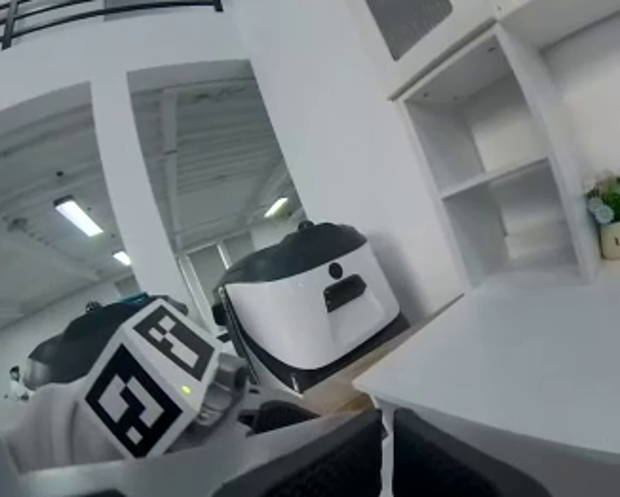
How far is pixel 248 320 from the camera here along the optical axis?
0.941 metres

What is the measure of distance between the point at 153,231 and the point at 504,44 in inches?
60.74

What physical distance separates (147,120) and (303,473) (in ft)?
9.376

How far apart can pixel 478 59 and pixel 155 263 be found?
4.909 ft

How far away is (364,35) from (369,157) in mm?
523

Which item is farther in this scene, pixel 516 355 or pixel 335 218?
pixel 335 218

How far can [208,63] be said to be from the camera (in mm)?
1774

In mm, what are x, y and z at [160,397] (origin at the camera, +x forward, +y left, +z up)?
(144, 84, -76)

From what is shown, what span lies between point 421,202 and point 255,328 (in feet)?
2.278

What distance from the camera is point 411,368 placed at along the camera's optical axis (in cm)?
41.5

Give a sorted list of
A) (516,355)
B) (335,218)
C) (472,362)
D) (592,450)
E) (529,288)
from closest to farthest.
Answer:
1. (592,450)
2. (516,355)
3. (472,362)
4. (529,288)
5. (335,218)

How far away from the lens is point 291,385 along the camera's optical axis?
83.6 centimetres

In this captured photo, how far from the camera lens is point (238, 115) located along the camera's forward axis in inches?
116.61

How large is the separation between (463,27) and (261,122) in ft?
10.284

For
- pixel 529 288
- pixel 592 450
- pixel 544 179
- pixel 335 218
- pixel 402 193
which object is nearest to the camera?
pixel 592 450

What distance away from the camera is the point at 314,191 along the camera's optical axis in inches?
61.90

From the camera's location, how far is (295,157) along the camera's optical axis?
1.651m

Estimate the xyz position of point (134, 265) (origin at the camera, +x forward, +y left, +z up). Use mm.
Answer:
(1374, 855, -69)

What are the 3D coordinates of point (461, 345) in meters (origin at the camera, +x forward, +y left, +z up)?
(0.403, -0.239, -0.158)

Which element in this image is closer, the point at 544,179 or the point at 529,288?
the point at 529,288

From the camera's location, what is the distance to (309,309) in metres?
0.847

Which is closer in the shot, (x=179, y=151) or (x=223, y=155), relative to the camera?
(x=179, y=151)

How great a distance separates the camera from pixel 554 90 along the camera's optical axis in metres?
0.430
